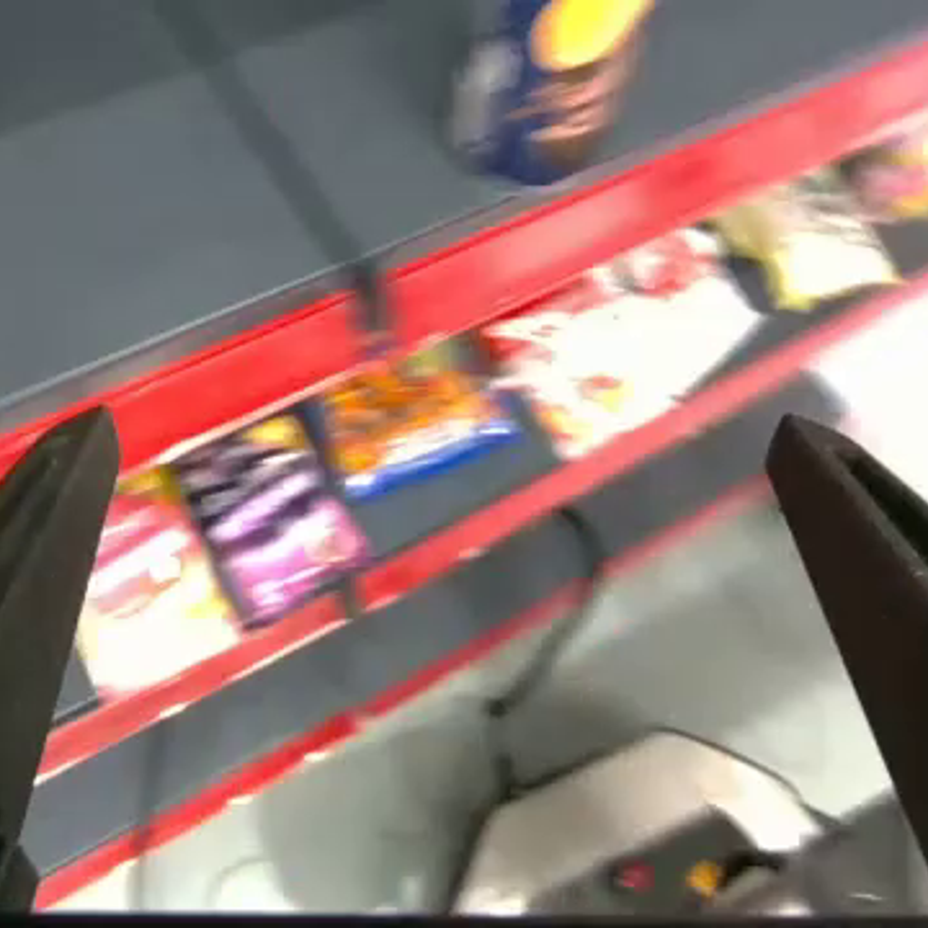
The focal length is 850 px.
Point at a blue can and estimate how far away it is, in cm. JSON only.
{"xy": [555, 50], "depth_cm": 31.4}
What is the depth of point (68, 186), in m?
0.371
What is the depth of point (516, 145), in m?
0.359
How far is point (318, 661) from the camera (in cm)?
109.8
